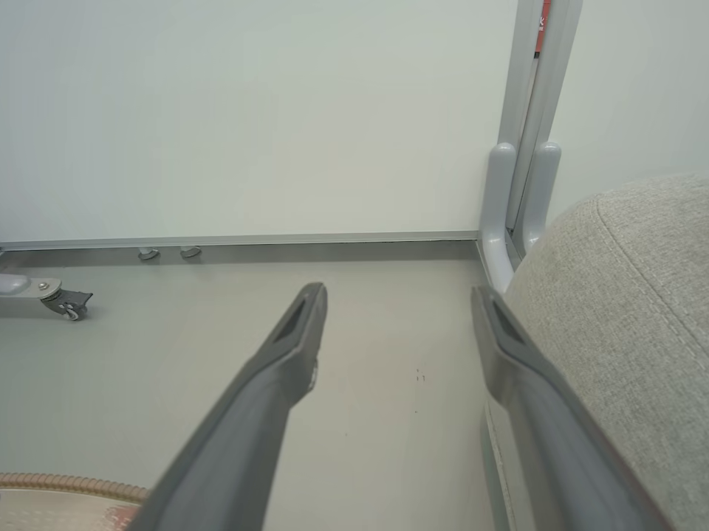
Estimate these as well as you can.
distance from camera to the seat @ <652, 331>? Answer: 0.153m
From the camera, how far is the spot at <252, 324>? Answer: 0.609m
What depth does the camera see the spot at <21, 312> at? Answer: 0.692m
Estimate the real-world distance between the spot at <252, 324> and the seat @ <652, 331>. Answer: 0.551m
